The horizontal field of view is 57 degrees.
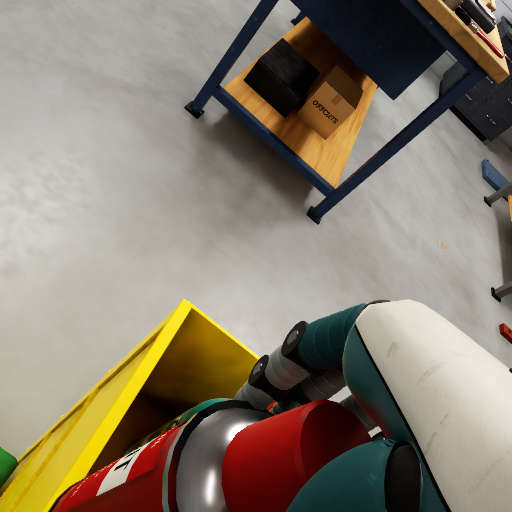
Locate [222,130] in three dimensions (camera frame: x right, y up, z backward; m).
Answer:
(-0.143, 0.537, -2.024)

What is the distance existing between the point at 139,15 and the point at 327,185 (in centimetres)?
114.0

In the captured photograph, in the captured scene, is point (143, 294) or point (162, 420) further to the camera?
point (143, 294)

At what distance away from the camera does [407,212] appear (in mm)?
2680

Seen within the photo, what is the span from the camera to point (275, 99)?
2.025m

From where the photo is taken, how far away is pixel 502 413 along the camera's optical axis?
0.083m

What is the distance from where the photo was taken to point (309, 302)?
1.766 m

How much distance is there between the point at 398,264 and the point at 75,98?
1592mm

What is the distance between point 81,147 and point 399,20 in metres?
1.457

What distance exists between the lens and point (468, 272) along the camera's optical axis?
8.986 ft

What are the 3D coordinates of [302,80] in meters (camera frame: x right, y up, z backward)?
(0.205, 0.773, -2.085)

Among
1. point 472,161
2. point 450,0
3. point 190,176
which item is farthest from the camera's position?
point 472,161

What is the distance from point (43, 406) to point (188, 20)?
1.999m

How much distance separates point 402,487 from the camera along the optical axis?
0.087 metres

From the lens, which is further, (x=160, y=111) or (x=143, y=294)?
(x=160, y=111)

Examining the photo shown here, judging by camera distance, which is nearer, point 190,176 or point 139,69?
point 190,176

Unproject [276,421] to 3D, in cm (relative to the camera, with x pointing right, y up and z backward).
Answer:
(0.7, -5.3, -15.2)

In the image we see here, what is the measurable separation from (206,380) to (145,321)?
83.4 centimetres

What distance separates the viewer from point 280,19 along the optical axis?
3.088 metres

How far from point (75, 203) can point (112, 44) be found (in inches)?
33.73

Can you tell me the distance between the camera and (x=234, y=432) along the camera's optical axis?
0.169 meters

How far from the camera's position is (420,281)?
234.8 cm

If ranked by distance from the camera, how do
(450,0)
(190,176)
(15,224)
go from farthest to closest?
(190,176)
(450,0)
(15,224)
